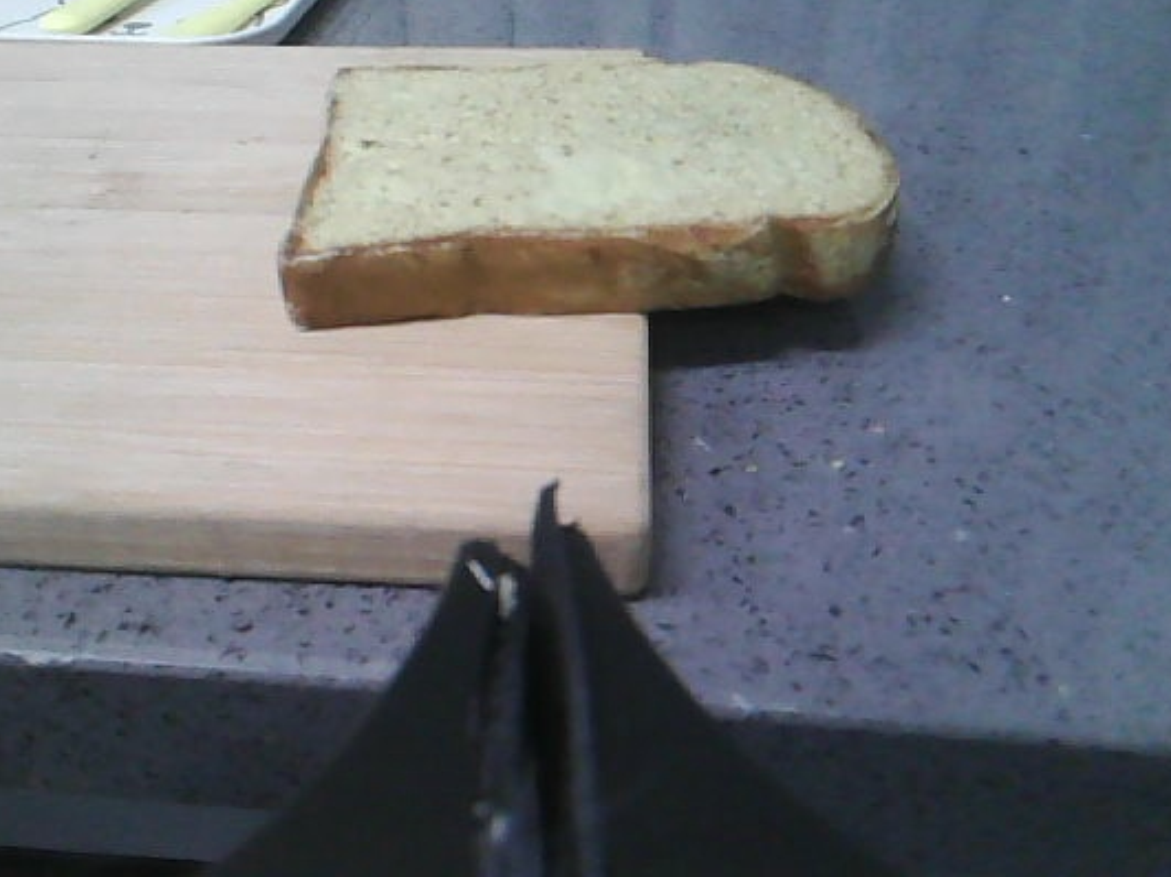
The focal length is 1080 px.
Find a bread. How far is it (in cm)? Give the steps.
Pixel: (589, 183)
Edge pixels: (301, 199), (896, 170)
Apparent size = sqrt((896 - 301)**2 + (199 - 170)**2) = 596 px
Real size ~ 14.0 cm
Depth = focal length * real size / apparent size = 1080 * 14.0 / 596 = 25.4 cm
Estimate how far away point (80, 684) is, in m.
0.183
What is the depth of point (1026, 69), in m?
0.405
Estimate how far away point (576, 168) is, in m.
0.264
